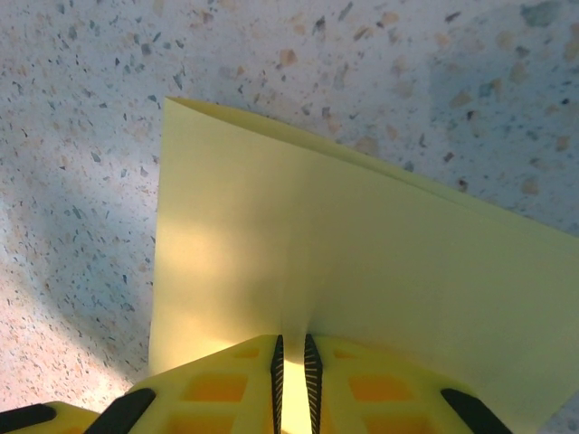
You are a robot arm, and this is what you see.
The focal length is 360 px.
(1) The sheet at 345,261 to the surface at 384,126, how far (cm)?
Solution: 3.0 cm
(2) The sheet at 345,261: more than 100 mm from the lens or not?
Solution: no
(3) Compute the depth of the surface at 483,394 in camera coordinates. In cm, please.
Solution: 7.4 cm
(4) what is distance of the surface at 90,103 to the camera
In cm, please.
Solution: 10.5 cm
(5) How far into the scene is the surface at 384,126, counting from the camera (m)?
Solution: 0.068 m
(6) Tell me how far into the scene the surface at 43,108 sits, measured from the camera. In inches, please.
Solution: 4.6 in
